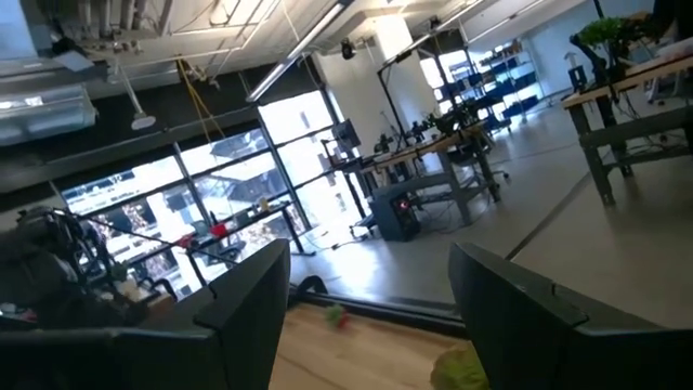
Prompt: For this image, determine the depth of the spot at pixel x=83, y=158. Give it in m. Roughly is fine.
Response: 4.0 m

Prompt: From where this photo was taken, how far away is the spot at pixel x=310, y=168 in m? Roughly is fine.
Response: 5.1 m

Prompt: The spot at pixel x=339, y=226 — depth in m? Roughly is fine.
Response: 5.1 m

Prompt: depth from camera for the spot at pixel x=208, y=43
Give it in m. Roughly is fine.
Response: 4.0 m

Prompt: For this image, determine the depth of the spot at pixel x=158, y=264. Give it in m. Roughly is fine.
Response: 4.1 m

Prompt: What distance separates the spot at pixel x=681, y=174 from the camera in m? Roughly is fine.
Response: 2.6 m

